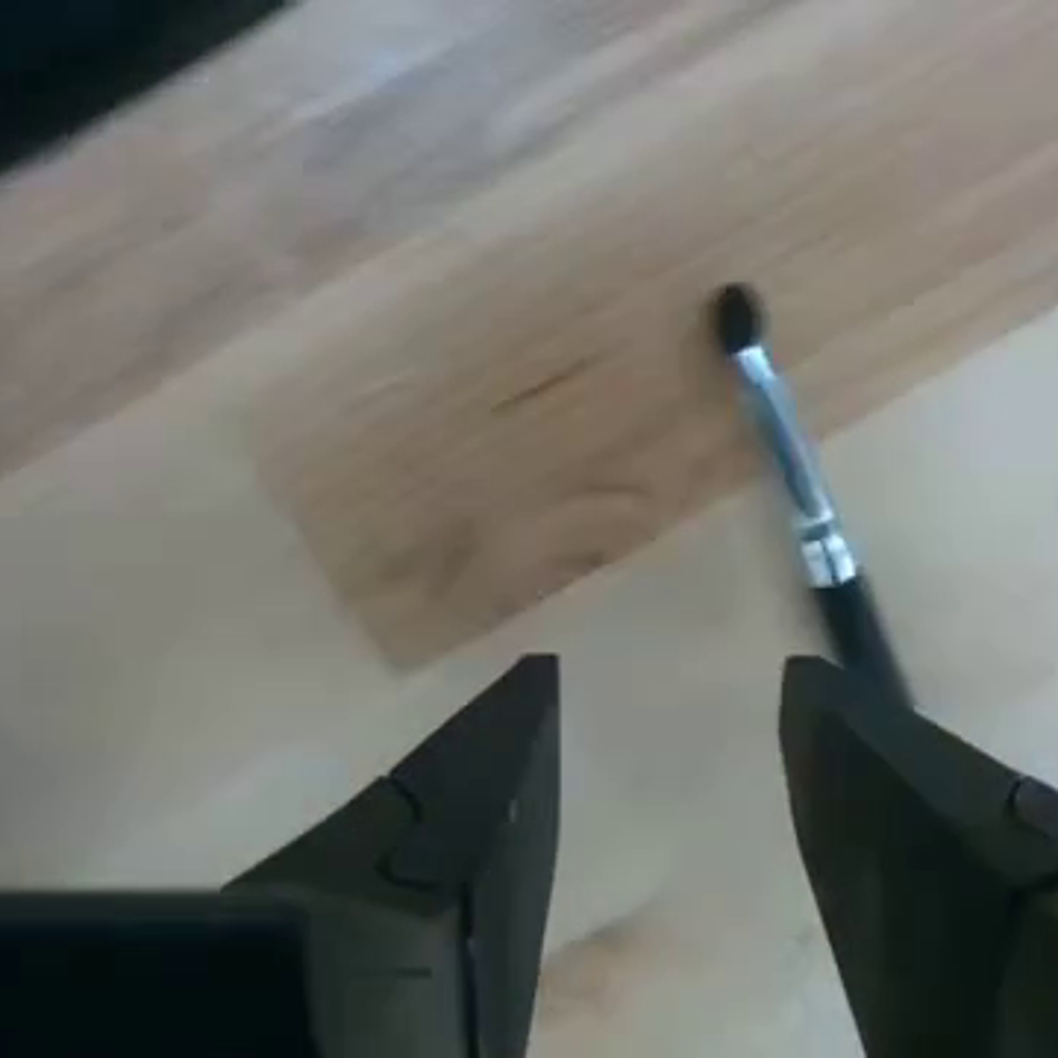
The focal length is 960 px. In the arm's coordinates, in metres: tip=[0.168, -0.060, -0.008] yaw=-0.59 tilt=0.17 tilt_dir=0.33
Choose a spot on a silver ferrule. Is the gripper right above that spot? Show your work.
Silver ferrule: pixel (830, 559)
Where the gripper would land: (665, 676)
Error right in the image ≈ 0.020 m
Error up in the image ≈ 0.015 m
Image right, in the arm's axes = (cos(yaw), sin(yaw)) = (cos(-0.59), sin(-0.59)) = (0.831, -0.556)
Image up, in the arm's axes = (-sin(yaw), cos(yaw)) = (0.556, 0.831)
Move = error right × image right + error up × image up = 0.020 × (0.831, -0.556) + 0.015 × (0.556, 0.831) = (0.025, 0.001) m
Goal = tip + move = (0.168, -0.060) + (0.025, 0.001) = (0.193, -0.059) m
Length of the move = √(0.025² + 0.001²) = 0.025 m
Lined up (within 0.02 m)? 0.025 ≥ 0.02, so no
